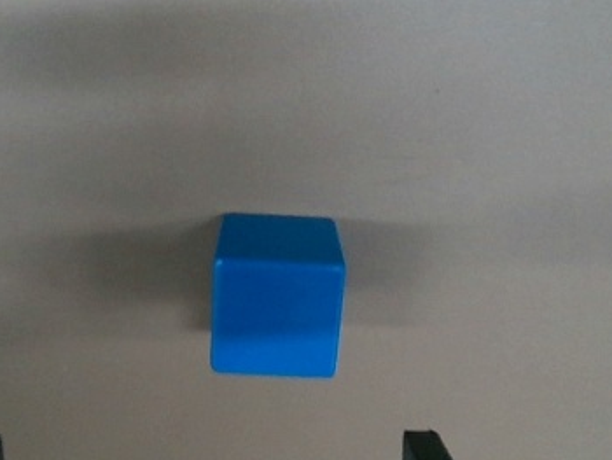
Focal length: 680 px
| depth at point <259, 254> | 26.0 centimetres |
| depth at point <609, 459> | 35.1 centimetres |
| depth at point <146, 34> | 26.4 centimetres |
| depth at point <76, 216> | 29.2 centimetres |
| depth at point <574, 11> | 26.9 centimetres |
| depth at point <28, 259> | 29.9 centimetres |
